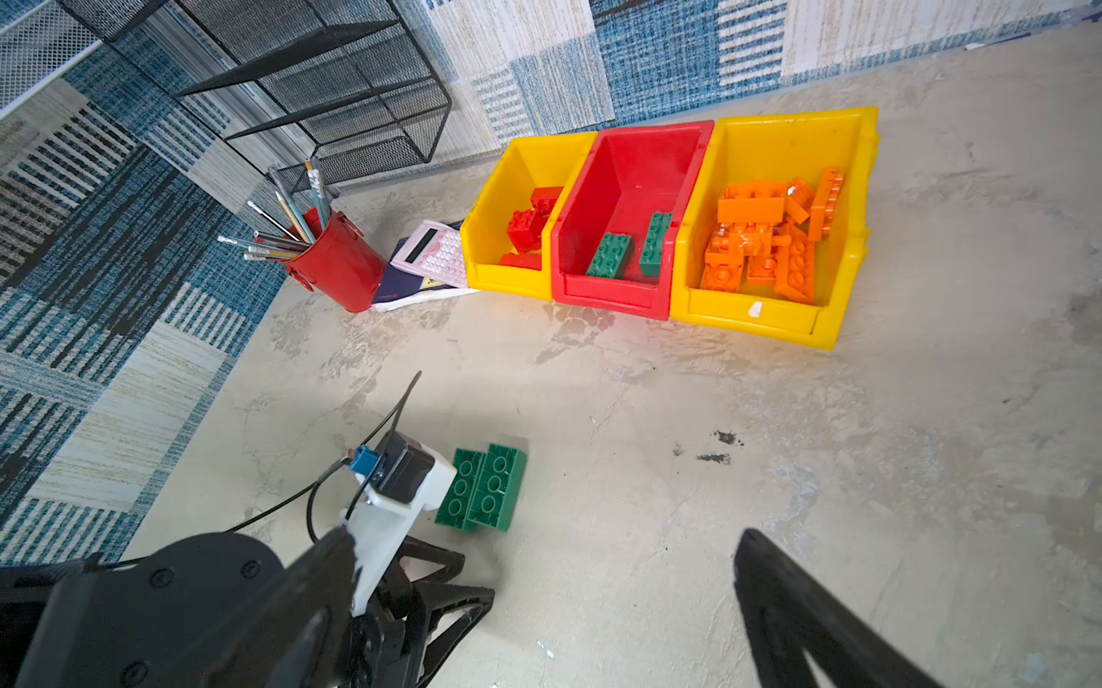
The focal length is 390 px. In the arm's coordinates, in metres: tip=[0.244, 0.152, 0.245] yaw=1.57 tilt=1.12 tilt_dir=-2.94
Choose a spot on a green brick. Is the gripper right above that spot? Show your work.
Green brick: at (503, 466)
Going straight down, the gripper lands at: (669, 603)
Gap right in the picture ≈ -0.127 m
Gap up in the picture ≈ 0.101 m
Picture right, in the arm's axes = (cos(yaw), sin(yaw)) = (cos(1.57), sin(1.57)) = (0.001, 1.000)
Picture up, in the arm's axes = (-sin(yaw), cos(yaw)) = (-1.000, 0.001)
Move = gap right × picture right + gap up × picture up = -0.127 × (0.001, 1.000) + 0.101 × (-1.000, 0.001) = (-0.101, -0.127) m
New position = tip + move = (0.244, 0.152) + (-0.101, -0.127) = (0.143, 0.025) m
Distance to move = √((-0.101)² + (-0.127)²) = 0.162 m
Lined up (within 0.02 m)? 0.162 ≥ 0.02, so no
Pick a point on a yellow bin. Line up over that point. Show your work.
Yellow bin: at (782, 147)
Going straight down, the gripper lands at: (669, 603)
Gap right in the picture ≈ 0.168 m
Gap up in the picture ≈ 0.316 m
Picture right, in the arm's axes = (cos(yaw), sin(yaw)) = (cos(1.57), sin(1.57)) = (0.001, 1.000)
Picture up, in the arm's axes = (-sin(yaw), cos(yaw)) = (-1.000, 0.001)
Move = gap right × picture right + gap up × picture up = 0.168 × (0.001, 1.000) + 0.316 × (-1.000, 0.001) = (-0.316, 0.168) m
New position = tip + move = (0.244, 0.152) + (-0.316, 0.168) = (-0.072, 0.320) m
Distance to move = √((-0.316)² + 0.168²) = 0.358 m
Lined up before the move (within 0.02 m)? 0.358 ≥ 0.02, so no
